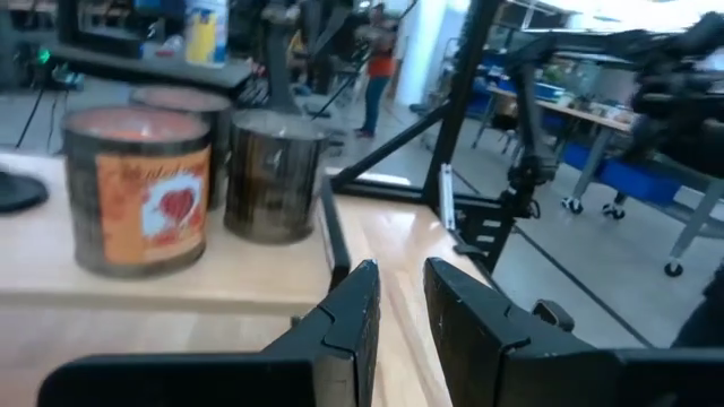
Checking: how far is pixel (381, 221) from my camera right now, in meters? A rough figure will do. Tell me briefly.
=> Measured from the camera, pixel (381, 221) is 0.73 m away.
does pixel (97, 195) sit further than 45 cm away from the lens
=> no
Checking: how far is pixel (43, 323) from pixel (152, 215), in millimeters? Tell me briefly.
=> distance from pixel (43, 323) to pixel (152, 215) is roughly 254 mm
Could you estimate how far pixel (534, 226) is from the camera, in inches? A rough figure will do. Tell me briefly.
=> Pixel (534, 226) has a depth from the camera of 116 in.
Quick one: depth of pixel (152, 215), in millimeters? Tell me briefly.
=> Pixel (152, 215) sits 208 mm from the camera.
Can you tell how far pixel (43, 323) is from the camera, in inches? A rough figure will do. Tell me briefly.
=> Pixel (43, 323) appears at a camera distance of 14 in.
